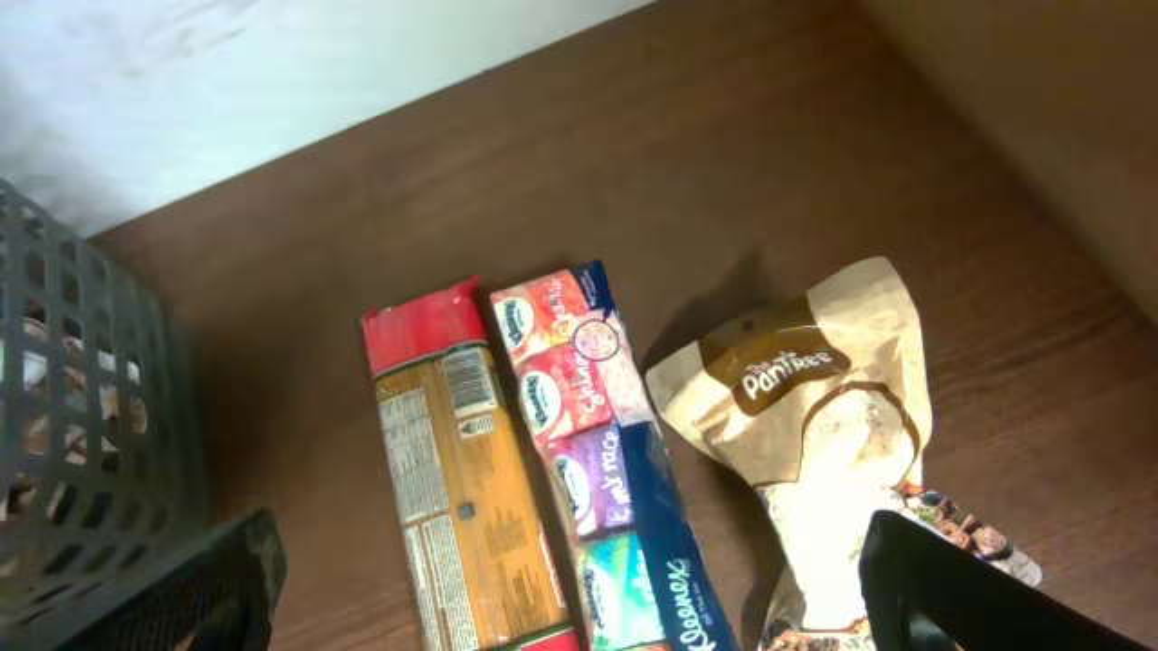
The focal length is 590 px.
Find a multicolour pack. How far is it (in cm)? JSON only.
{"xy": [645, 586], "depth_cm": 28.3}
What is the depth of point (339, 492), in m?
0.395
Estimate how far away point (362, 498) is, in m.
0.391
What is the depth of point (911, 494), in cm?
31.4
